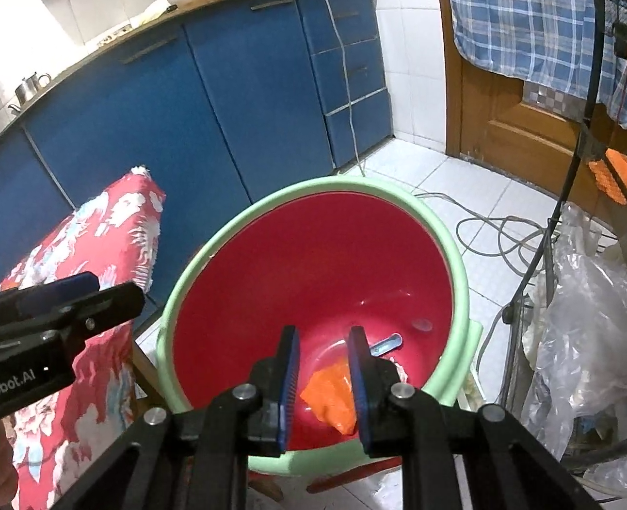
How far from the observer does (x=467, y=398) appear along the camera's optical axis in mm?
328

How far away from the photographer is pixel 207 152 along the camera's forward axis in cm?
77.8

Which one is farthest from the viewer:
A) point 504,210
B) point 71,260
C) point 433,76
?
point 433,76

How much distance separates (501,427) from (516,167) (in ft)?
3.954

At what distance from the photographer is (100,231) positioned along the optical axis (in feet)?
0.989

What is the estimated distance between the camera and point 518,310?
56.1cm

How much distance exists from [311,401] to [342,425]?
56mm

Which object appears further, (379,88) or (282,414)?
(379,88)

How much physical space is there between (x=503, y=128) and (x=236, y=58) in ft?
3.097

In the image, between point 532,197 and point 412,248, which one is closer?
point 412,248

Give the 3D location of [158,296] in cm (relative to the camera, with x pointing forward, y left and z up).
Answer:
(87.0, 50.4, -13.2)

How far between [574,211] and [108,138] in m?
1.003

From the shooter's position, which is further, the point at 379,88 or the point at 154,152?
the point at 379,88

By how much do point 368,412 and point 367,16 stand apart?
1.272 metres

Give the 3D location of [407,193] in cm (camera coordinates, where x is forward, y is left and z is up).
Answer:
(23.0, -7.6, 5.0)

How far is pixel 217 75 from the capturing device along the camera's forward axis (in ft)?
2.230

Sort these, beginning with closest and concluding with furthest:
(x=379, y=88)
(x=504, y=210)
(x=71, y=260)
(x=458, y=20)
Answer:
(x=71, y=260) → (x=458, y=20) → (x=504, y=210) → (x=379, y=88)

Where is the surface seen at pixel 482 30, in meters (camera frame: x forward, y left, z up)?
(0.638, -0.536, 0.732)

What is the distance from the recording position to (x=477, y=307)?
0.689 m

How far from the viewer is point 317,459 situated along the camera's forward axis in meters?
0.129

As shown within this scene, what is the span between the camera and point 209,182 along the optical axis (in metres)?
0.832

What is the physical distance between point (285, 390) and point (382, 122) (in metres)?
1.331

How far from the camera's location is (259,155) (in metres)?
0.904
